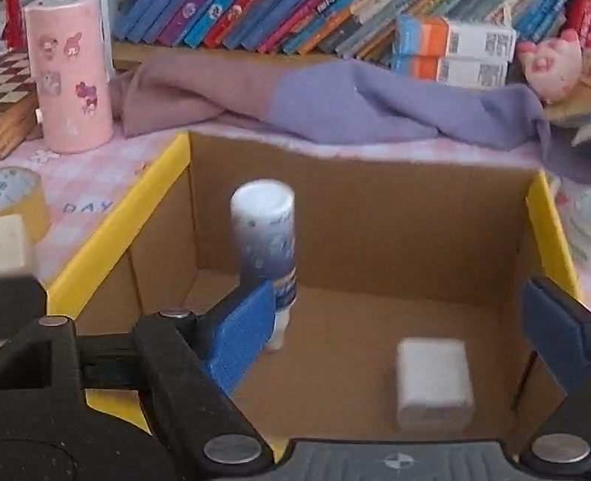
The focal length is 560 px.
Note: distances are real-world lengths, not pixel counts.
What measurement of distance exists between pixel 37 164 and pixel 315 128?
0.32m

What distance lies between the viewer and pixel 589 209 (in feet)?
1.52

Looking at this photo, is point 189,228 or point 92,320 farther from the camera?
point 189,228

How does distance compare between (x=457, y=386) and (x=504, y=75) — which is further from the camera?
(x=504, y=75)

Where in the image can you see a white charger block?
(433, 382)

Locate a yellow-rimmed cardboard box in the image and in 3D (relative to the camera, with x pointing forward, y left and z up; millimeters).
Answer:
[549, 225], at (287, -140, 6)

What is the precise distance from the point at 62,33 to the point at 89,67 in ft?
0.17

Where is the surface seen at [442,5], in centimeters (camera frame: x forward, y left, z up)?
(65.3, -18.4, 30.0)

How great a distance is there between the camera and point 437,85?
0.63 m

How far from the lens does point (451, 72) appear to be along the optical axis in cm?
64.5

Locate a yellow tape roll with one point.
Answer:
[1,203]

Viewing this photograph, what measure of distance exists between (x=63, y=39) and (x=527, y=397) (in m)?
0.52

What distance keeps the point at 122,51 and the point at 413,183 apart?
56.6 cm

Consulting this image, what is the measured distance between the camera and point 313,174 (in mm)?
362

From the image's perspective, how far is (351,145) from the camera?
2.013ft

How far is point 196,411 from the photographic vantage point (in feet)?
0.23

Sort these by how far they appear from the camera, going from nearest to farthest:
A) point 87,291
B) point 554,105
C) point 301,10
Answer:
point 87,291, point 554,105, point 301,10

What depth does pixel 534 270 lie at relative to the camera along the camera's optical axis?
307mm

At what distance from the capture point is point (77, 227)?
0.48m

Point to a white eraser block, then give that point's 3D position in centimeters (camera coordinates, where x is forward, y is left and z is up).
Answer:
(4,244), at (39.6, 22.9, -1.1)

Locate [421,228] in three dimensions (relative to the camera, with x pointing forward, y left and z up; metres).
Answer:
(0.367, -0.084, 0.008)
